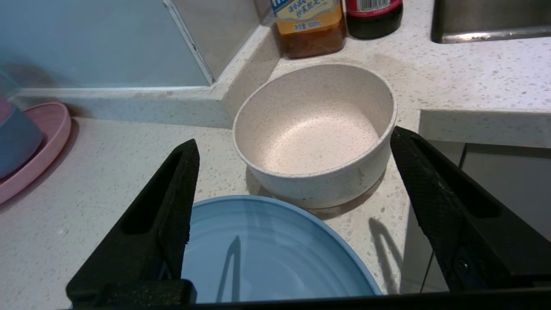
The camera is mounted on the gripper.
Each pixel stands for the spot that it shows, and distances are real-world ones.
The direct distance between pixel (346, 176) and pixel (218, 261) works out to 10.4 centimeters.
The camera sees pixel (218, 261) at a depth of 19.0 centimeters.
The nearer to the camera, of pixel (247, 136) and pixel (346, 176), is pixel (346, 176).
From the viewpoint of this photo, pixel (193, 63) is 26.0 centimeters away.
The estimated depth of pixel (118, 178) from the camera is 29.6 centimeters.
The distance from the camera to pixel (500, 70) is 23.3 centimeters.
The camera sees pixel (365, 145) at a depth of 22.6 centimeters.
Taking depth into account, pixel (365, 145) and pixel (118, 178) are 25.3 centimeters apart.
